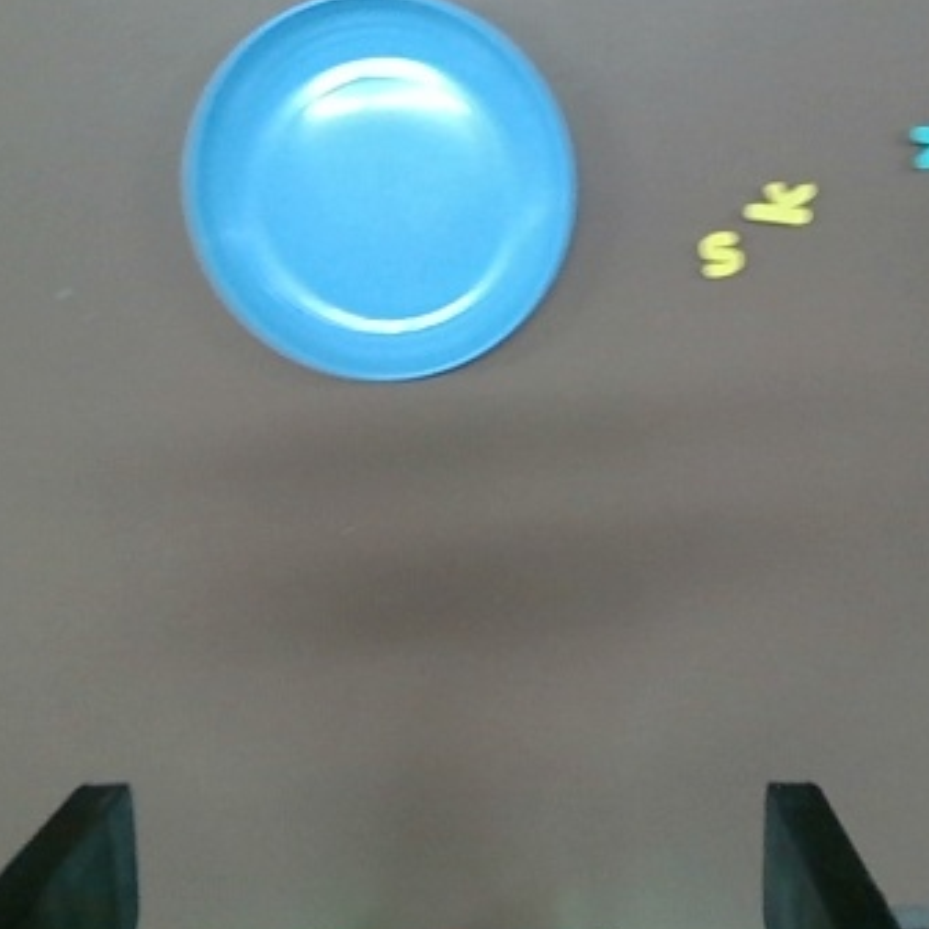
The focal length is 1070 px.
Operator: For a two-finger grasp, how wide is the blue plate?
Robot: Something like 200 mm.
